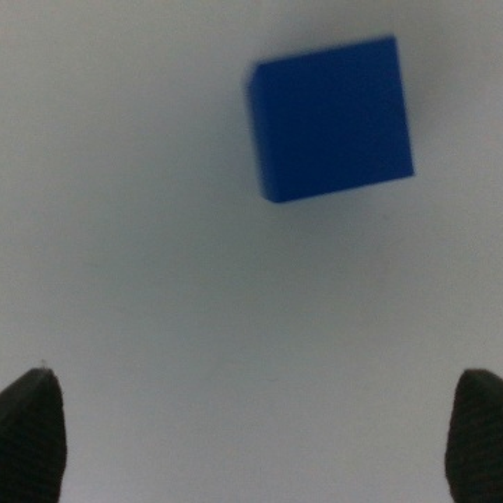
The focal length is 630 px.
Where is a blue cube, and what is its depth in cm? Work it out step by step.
Location: (326, 95)
Edges: (316, 54), (344, 189)
Apparent size = sqrt((344 - 316)^2 + (189 - 54)^2) = 138 px
True size: about 4.4 cm
Distance from the camera = focal length * true size / apparent size = 630 * 4.4 / 138 = 20.1 cm
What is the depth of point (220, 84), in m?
0.26
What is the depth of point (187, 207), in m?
0.27
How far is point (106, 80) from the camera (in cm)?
25.2
